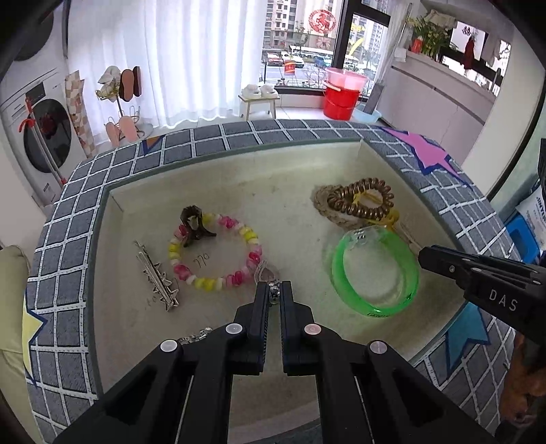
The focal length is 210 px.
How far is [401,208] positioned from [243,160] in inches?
6.83

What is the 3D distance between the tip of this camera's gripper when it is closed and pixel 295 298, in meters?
0.018

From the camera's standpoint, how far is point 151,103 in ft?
3.939

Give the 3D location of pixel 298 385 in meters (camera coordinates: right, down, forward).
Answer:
(0.014, 0.092, 0.103)

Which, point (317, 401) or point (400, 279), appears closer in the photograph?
point (317, 401)

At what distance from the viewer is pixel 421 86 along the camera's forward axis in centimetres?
106.3

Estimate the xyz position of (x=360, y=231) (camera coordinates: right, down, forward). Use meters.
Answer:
(0.069, -0.002, 0.160)

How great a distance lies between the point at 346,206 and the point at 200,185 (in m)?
0.135

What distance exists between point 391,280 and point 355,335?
0.056 meters

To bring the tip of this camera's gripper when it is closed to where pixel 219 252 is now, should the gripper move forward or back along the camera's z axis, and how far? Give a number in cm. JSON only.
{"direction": "forward", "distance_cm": 2.1}

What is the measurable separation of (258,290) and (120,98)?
1.645 m

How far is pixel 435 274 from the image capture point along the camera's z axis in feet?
0.510

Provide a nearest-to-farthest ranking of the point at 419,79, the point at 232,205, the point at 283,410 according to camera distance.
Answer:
the point at 283,410 < the point at 232,205 < the point at 419,79

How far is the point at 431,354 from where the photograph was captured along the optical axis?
0.374 ft

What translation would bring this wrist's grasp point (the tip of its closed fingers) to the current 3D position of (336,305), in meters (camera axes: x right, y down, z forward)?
(0.043, 0.015, 0.006)

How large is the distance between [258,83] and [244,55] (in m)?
0.271

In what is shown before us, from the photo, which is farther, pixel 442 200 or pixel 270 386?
pixel 442 200

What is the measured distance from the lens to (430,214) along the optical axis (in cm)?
16.6

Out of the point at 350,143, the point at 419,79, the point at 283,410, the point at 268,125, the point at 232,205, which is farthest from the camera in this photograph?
the point at 419,79

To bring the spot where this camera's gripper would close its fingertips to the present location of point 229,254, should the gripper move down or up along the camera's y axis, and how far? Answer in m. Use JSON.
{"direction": "up", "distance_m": 0.020}

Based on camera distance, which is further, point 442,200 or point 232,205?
point 442,200

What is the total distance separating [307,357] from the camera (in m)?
0.068

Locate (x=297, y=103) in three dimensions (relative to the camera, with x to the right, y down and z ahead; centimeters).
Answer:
(19.8, -118.1, 165.4)

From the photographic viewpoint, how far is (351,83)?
129.9 centimetres

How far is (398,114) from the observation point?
4.693ft

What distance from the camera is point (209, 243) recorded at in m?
0.155

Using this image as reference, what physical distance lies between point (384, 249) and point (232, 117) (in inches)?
66.82
